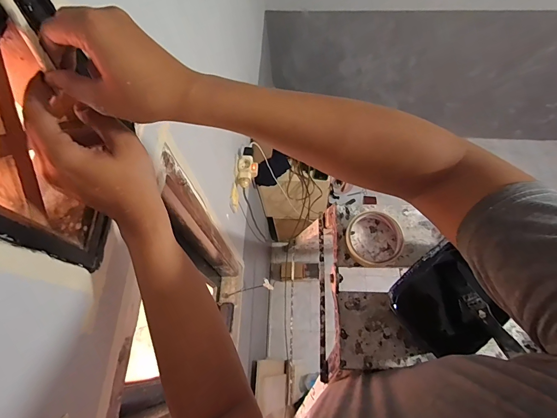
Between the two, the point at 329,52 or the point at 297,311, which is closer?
the point at 297,311

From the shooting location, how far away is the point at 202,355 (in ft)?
1.209

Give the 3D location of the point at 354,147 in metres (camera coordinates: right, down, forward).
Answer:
(0.073, -0.058, 0.317)

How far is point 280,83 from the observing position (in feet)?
7.280

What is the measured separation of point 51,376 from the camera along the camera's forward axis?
309 mm

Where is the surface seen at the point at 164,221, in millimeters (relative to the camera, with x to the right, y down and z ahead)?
(-120, 13, 352)

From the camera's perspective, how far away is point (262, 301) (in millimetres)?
2207

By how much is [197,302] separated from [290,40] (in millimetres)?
2033

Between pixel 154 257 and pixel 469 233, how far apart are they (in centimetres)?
33.0

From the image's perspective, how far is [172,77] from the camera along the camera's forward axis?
28.3cm

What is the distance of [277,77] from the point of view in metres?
2.198

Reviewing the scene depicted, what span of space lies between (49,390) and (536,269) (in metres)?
0.472

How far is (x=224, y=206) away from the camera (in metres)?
1.050

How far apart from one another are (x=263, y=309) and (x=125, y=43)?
207.5cm

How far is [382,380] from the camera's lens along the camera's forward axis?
1.287ft

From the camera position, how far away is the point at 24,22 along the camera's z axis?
0.266 metres

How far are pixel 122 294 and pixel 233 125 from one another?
10.84 inches

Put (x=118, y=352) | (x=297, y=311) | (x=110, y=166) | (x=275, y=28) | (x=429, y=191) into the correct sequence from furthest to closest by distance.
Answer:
(x=275, y=28)
(x=297, y=311)
(x=118, y=352)
(x=429, y=191)
(x=110, y=166)

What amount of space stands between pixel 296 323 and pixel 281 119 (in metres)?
1.132

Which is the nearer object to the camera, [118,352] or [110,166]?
[110,166]

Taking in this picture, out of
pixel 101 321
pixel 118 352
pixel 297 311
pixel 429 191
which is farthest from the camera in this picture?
pixel 297 311

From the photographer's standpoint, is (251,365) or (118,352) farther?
(251,365)

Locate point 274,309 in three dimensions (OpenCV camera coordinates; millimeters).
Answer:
(-26, 659, 2180)
